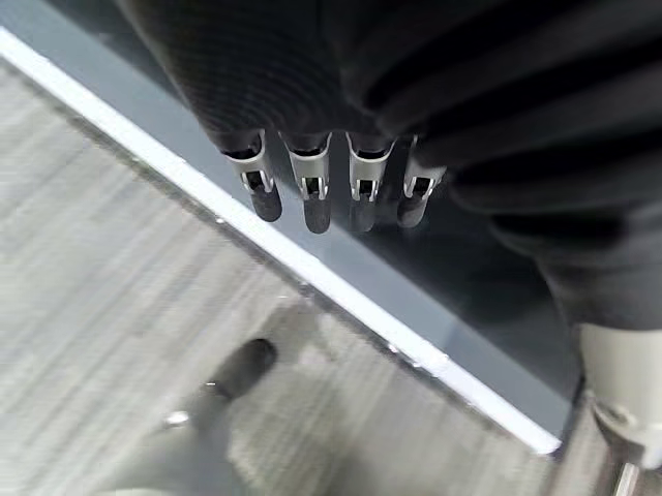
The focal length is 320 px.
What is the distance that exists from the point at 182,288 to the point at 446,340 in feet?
1.400

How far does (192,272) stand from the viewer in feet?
1.780

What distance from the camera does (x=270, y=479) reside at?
20.12 inches

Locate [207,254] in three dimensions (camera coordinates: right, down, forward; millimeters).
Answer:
(-223, -20, 552)

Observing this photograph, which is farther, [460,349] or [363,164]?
[460,349]

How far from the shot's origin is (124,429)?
48.4 centimetres

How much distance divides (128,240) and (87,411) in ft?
0.867

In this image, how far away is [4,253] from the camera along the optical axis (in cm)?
48.8

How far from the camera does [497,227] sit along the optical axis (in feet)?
0.268

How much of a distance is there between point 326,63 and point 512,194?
0.153 feet

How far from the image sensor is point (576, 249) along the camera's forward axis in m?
0.068

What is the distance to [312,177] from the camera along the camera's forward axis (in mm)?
141

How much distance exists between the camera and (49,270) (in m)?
0.499

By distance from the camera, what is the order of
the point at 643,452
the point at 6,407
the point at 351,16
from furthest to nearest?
the point at 6,407 → the point at 643,452 → the point at 351,16

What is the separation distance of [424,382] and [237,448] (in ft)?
1.094

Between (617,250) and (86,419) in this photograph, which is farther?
(86,419)

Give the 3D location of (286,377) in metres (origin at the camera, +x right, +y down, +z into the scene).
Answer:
(-0.088, 0.187, 0.544)

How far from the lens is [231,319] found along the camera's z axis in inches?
21.35

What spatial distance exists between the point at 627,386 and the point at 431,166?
78 millimetres

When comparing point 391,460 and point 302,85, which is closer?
point 302,85

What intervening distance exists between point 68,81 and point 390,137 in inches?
24.52

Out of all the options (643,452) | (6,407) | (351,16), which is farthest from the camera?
(6,407)

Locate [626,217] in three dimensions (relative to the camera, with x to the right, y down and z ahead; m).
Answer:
(0.053, -0.009, 0.060)
